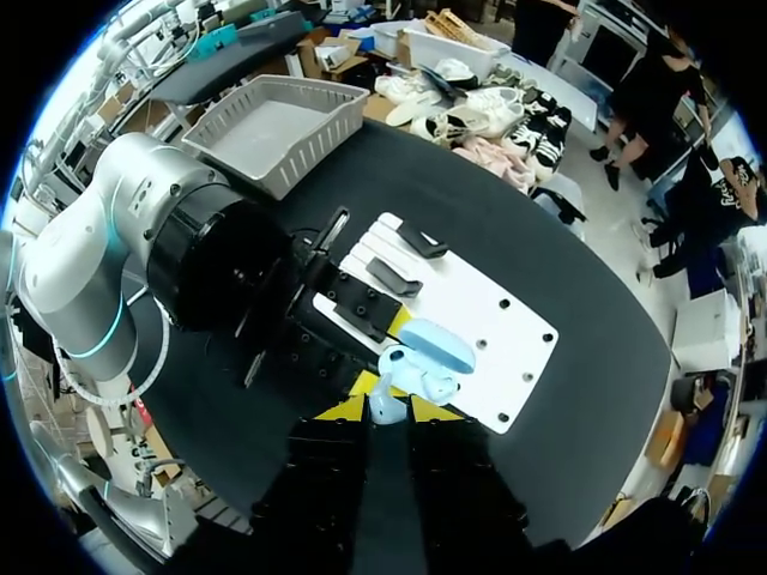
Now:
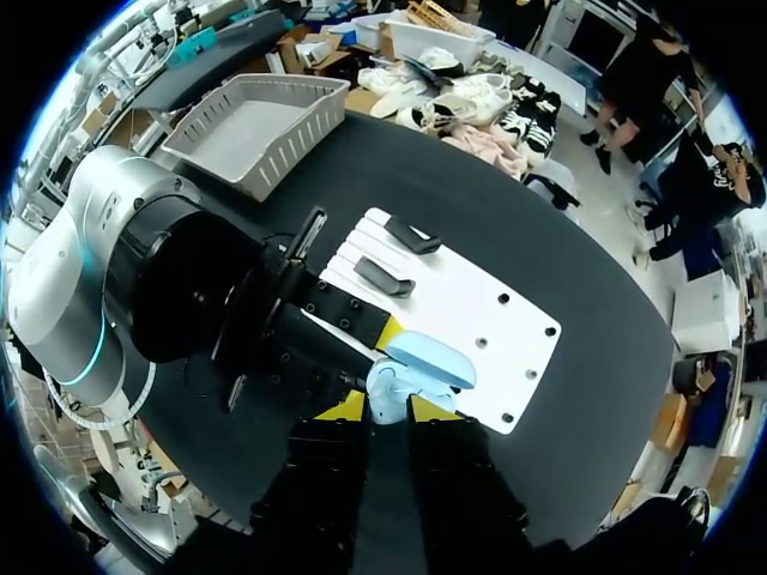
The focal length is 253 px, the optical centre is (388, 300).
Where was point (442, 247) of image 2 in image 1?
[449, 252]
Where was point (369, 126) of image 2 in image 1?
[385, 134]
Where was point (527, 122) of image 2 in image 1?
[538, 137]
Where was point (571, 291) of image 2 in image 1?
[569, 300]
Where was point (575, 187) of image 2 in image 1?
[583, 202]
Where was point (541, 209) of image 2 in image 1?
[545, 221]
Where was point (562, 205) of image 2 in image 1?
[568, 219]
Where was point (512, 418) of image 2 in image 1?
[507, 418]
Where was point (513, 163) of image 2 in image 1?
[521, 176]
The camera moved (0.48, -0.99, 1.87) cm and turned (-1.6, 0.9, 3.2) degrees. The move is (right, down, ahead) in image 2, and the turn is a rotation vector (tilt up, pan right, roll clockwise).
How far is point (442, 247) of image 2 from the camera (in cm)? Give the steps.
Match in image 1: (449, 252)
Lens distortion: small
Without the rotation = (449, 252) rotated by (1.6, -0.9, -3.2) degrees = (442, 242)
Parallax in y = 242 − 247 = -5 px, too small to triangulate
Estimated depth ≈ 30.0 cm
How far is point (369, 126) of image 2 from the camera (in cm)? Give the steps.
Match in image 1: (385, 134)
Lens distortion: too large to triangulate
Estimated depth ≈ 35.7 cm
